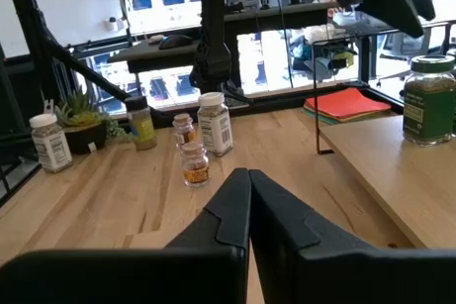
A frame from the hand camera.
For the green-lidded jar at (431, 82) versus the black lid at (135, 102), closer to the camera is the green-lidded jar.
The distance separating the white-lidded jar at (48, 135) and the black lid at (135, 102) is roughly 16.9 centimeters.
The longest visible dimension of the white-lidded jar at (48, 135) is 11.0 centimeters.
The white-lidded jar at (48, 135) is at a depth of 58.3 centimeters.
